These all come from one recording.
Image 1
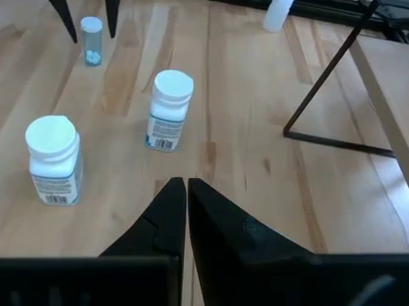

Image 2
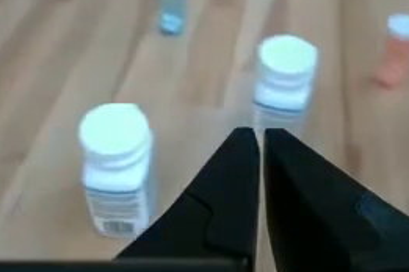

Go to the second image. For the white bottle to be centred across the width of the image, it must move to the right.
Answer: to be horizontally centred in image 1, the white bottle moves right.
